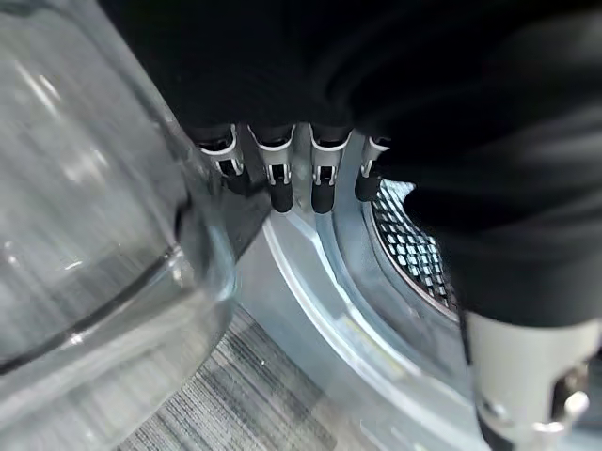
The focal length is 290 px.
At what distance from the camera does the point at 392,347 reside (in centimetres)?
30.2

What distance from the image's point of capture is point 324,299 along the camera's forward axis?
314 mm

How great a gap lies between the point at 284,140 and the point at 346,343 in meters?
0.255

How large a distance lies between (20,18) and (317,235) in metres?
0.229

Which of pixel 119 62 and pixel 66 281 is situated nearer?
pixel 119 62

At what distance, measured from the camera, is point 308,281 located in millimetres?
312

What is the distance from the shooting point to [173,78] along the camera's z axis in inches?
2.75

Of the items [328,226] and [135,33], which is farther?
[328,226]

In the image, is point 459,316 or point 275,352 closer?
point 459,316

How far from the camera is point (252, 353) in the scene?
50.4cm

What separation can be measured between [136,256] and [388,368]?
0.263m

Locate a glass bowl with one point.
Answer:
(86, 215)

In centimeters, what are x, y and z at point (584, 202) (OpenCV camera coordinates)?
(4.8, -0.7, 5.1)

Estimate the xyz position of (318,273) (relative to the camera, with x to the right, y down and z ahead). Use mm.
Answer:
(11, 32, 301)

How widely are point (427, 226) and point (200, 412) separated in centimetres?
49.6

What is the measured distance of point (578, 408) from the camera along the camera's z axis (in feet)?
0.218

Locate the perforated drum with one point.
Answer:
[404, 244]

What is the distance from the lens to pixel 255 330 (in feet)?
1.553

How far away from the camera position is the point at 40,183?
0.615 feet
